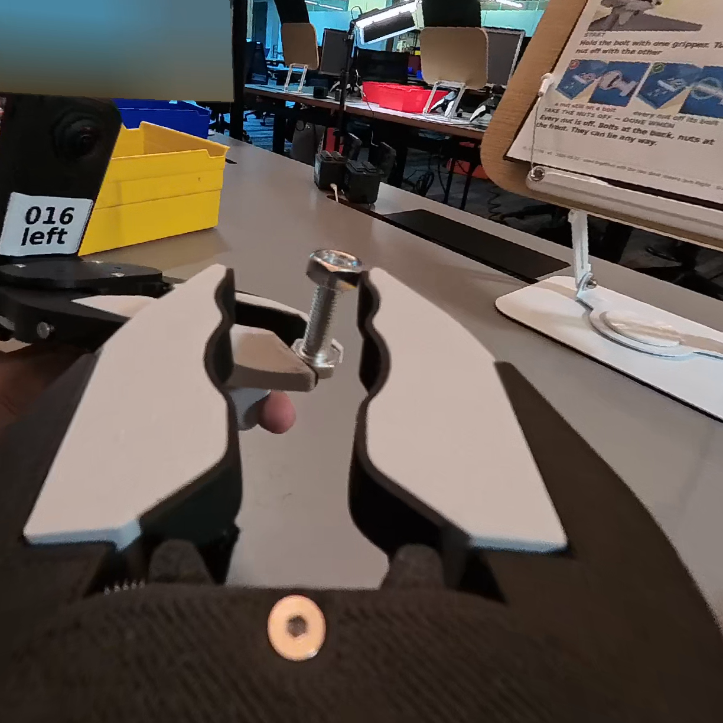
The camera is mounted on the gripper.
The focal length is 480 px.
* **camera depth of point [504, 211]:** 3.394 m.
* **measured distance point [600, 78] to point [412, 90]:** 2.101 m.
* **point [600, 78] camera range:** 0.385 m.
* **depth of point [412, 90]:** 2.185 m.
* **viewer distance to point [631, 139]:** 0.370 m.
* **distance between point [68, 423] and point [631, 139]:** 0.427 m.
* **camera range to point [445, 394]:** 0.091 m.
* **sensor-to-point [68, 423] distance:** 0.075 m.
